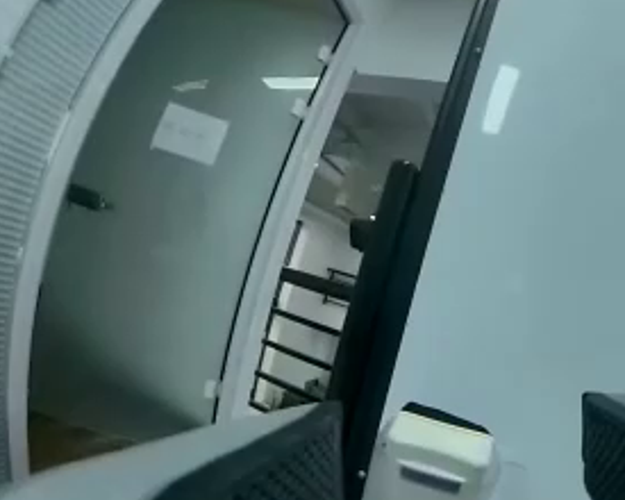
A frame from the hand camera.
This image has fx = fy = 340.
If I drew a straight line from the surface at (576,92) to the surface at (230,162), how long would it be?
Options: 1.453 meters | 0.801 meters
1.453 meters
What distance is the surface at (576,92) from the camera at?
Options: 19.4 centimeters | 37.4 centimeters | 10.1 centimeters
19.4 centimeters
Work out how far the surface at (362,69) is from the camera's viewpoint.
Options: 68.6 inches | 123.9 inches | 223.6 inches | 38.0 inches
68.6 inches
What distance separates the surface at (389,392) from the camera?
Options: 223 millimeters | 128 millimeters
223 millimeters
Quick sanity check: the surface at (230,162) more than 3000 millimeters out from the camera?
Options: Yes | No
No
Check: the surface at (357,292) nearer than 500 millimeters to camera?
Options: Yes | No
Yes
